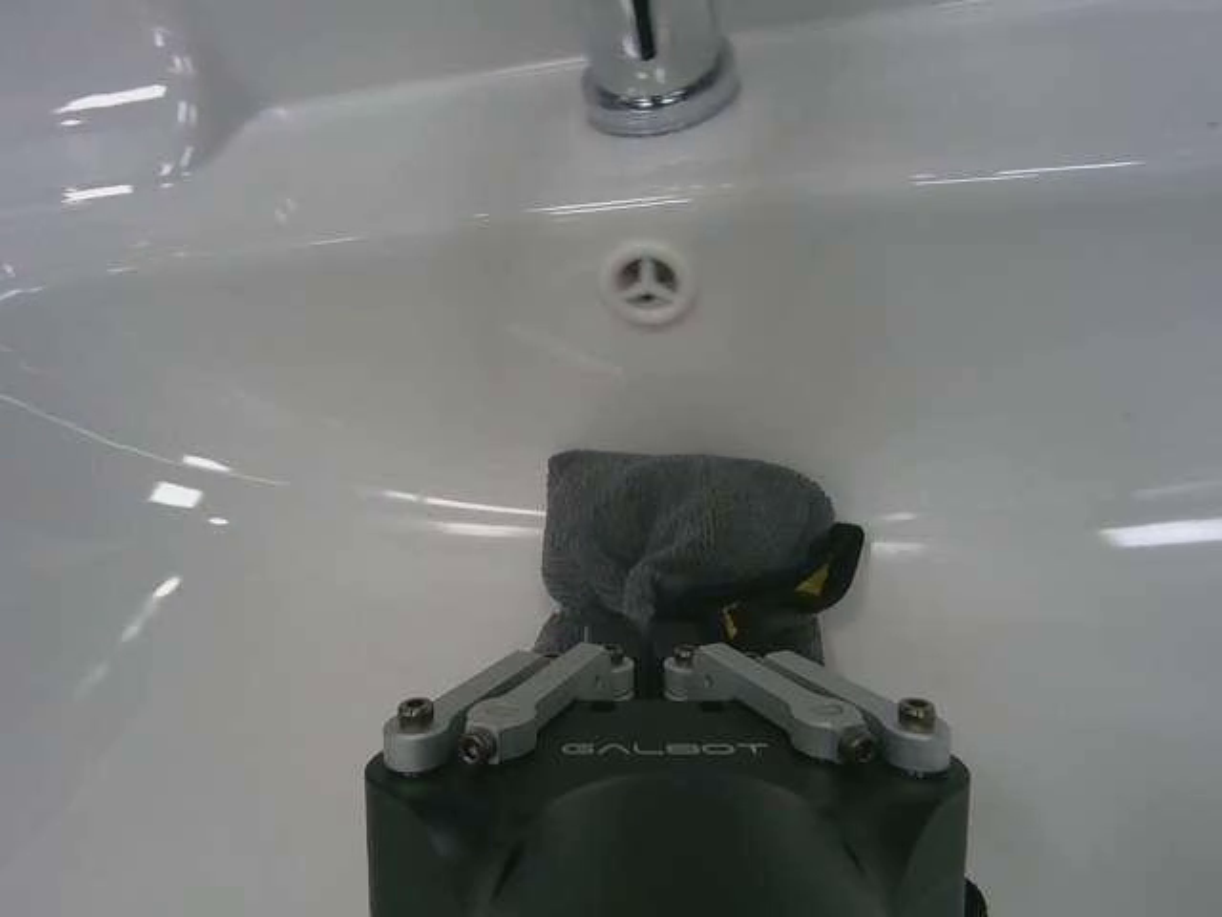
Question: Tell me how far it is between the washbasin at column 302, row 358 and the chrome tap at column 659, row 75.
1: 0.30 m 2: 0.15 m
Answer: 2

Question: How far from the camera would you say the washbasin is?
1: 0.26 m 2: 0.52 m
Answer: 1

